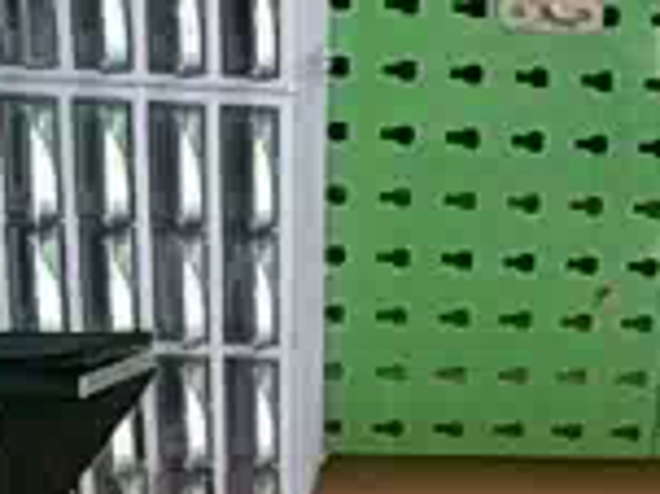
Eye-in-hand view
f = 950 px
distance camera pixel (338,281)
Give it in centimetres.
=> 85.4 cm
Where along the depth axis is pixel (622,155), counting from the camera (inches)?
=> 30.6 in
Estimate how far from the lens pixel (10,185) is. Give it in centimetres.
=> 67.3 cm
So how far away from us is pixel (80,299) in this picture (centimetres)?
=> 68.5 cm
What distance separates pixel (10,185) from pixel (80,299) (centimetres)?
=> 8.6 cm
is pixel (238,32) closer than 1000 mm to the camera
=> yes
